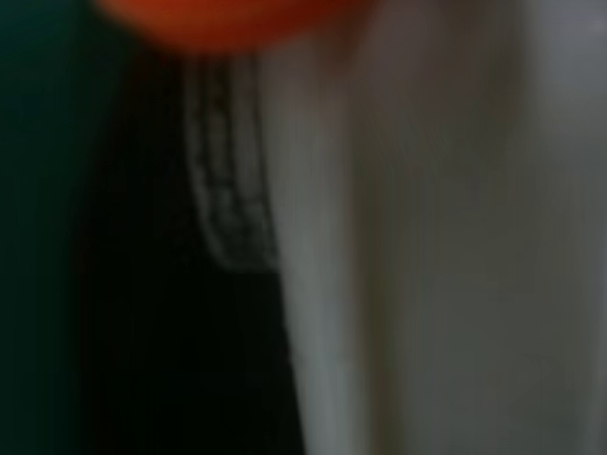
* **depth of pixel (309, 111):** 8 centimetres
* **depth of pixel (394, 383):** 8 centimetres
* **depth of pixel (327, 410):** 8 centimetres
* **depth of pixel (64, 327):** 8 centimetres
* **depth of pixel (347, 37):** 7 centimetres
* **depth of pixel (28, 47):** 8 centimetres
